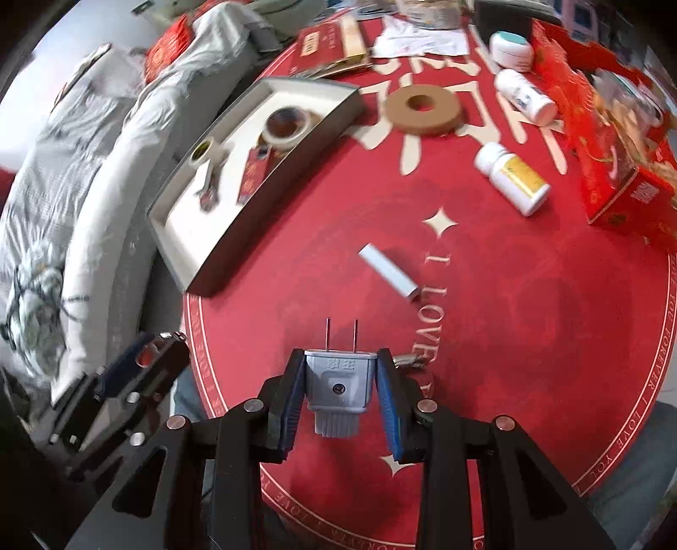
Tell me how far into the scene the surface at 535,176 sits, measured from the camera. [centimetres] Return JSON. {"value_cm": 14.4}
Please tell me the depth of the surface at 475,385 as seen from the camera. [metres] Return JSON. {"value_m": 0.162}
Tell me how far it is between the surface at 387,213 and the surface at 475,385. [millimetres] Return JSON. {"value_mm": 155}
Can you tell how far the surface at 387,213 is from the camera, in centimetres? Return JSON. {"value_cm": 21.4}
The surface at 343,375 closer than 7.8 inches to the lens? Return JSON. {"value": true}
